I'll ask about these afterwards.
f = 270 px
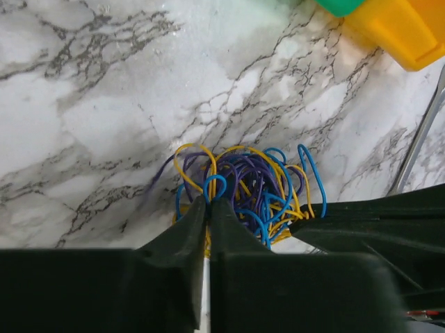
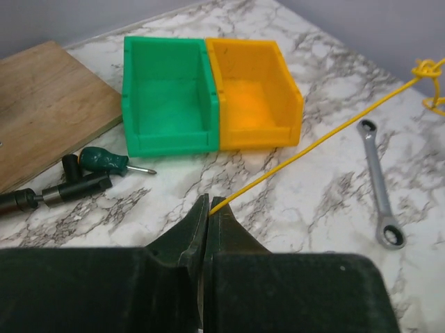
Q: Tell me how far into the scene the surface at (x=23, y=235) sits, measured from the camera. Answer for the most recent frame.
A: about 12.2 in
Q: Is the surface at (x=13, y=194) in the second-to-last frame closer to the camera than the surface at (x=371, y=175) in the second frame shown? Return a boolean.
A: true
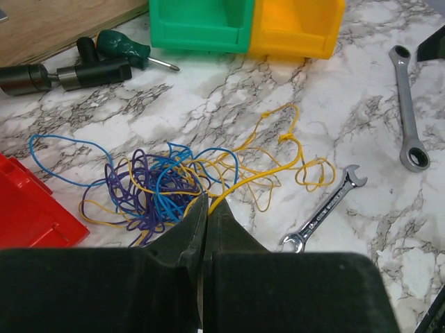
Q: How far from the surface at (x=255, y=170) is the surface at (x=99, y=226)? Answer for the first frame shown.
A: about 3.6 in
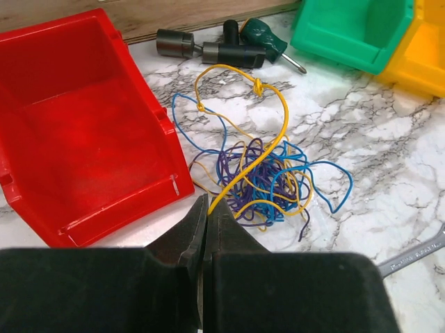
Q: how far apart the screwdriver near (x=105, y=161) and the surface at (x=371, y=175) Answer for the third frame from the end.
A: about 15.3 in
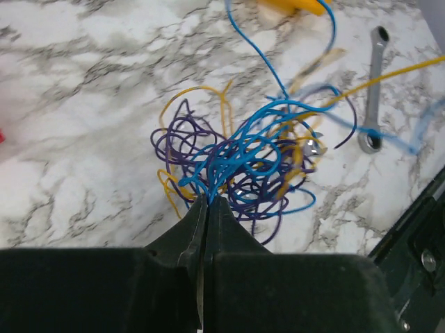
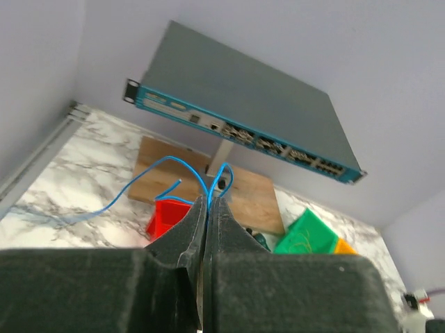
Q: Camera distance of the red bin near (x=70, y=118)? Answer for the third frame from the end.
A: about 11.0 in
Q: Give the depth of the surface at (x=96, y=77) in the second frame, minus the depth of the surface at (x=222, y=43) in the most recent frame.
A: -8.2 in
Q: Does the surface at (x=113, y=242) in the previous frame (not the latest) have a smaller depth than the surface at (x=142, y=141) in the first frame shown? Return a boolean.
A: false
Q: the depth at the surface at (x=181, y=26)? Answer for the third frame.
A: about 12.5 in
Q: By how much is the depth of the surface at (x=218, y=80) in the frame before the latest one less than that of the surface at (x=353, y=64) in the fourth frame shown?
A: 1.9 in
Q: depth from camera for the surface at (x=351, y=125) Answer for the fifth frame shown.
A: about 14.5 in
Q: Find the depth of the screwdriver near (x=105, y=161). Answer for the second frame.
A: about 13.5 in
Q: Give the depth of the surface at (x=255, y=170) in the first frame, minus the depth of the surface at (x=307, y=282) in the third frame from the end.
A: 5.2 in
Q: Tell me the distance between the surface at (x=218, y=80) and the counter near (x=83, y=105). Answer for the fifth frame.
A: about 5.3 in
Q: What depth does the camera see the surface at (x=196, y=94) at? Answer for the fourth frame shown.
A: about 12.3 in
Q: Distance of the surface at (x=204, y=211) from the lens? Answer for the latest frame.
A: about 4.6 in
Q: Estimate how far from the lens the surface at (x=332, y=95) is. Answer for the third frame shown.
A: about 15.0 in
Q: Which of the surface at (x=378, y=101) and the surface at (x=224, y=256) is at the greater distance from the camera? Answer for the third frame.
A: the surface at (x=378, y=101)
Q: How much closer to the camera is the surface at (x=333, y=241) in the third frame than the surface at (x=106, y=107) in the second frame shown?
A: 4.5 in
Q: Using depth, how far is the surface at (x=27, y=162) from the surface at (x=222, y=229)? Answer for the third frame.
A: about 10.2 in
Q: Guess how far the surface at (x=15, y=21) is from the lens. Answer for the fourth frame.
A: about 11.7 in
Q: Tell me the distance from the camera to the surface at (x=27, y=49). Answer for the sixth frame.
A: about 18.1 in
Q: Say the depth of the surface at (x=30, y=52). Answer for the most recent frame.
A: about 18.5 in
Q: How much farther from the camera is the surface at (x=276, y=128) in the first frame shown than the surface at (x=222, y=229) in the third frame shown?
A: 4.3 in
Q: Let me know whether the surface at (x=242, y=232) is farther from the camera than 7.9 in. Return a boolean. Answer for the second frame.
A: false
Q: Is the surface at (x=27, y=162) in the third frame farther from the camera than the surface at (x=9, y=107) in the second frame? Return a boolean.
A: false
